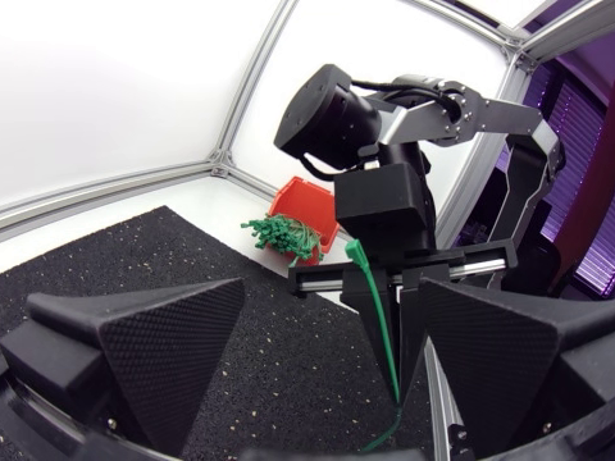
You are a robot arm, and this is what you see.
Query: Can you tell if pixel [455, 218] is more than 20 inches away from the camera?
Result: yes
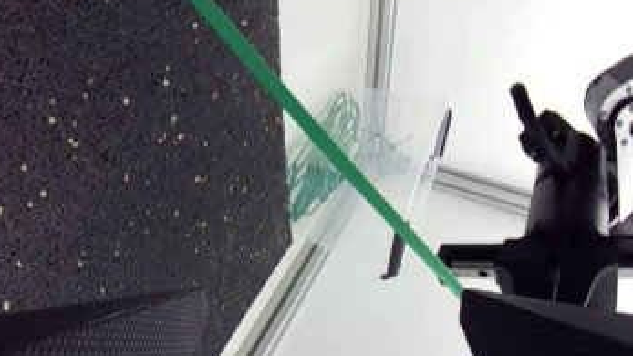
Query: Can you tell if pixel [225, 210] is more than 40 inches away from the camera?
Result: no
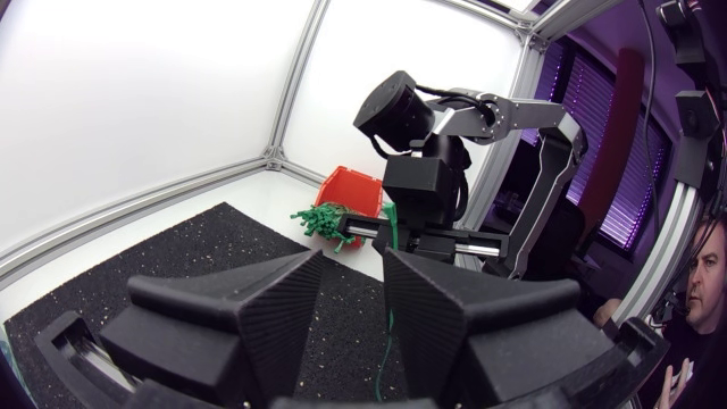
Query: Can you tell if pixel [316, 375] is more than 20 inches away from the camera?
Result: no
